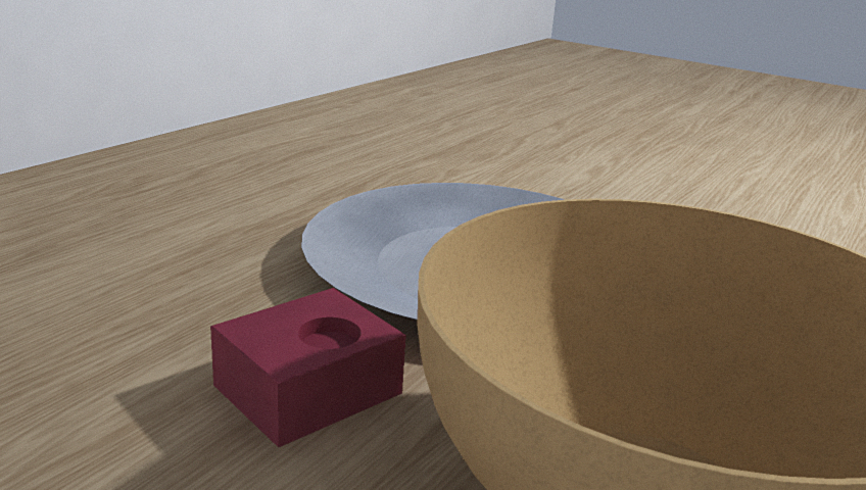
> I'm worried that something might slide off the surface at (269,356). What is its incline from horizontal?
0 degrees.
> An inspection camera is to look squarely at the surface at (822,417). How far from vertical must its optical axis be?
53 degrees.
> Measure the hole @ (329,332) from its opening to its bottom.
0.8 cm.
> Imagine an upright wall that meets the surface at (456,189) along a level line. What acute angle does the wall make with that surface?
71 degrees.
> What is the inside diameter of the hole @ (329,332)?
2.9 cm.
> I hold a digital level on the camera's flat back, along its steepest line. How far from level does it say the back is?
66 degrees.
